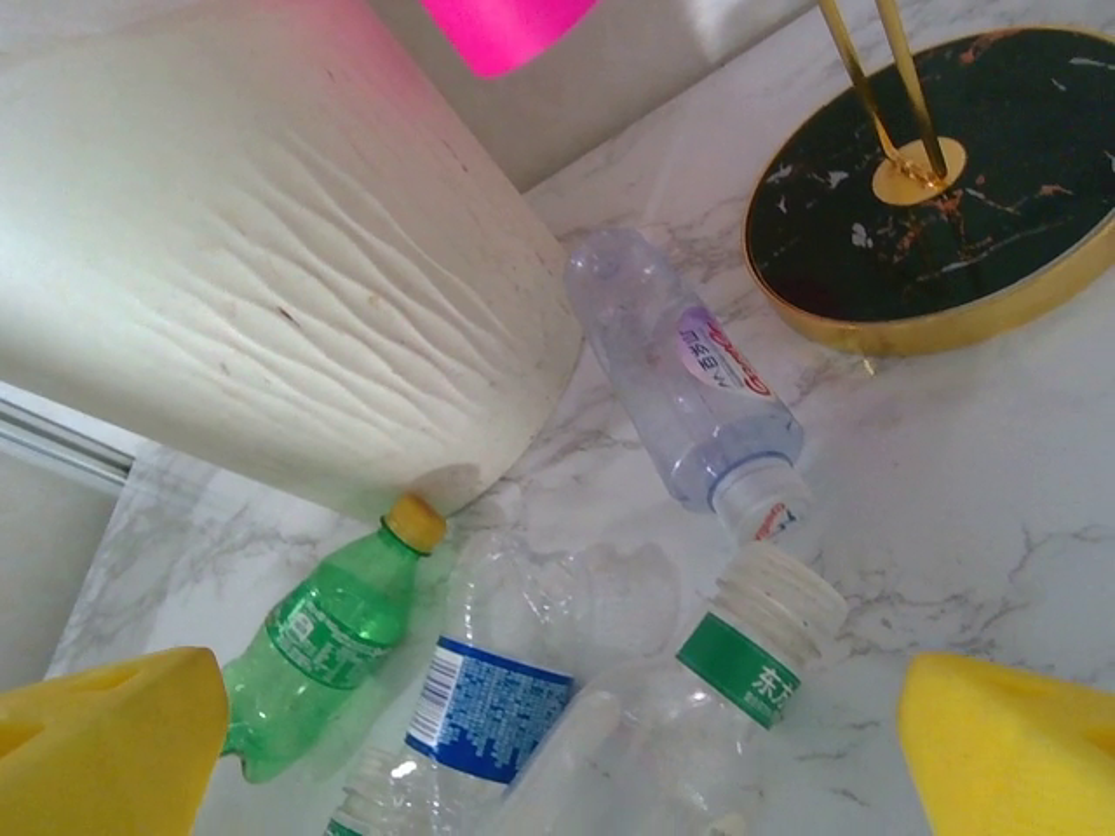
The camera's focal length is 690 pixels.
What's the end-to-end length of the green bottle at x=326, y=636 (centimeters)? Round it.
about 15 cm

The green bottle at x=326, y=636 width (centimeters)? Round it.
about 6 cm

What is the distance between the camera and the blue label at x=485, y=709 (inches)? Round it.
about 10 in

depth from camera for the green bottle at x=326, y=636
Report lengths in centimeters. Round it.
about 33 cm

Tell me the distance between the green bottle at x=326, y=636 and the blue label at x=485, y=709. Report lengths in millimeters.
about 115 mm

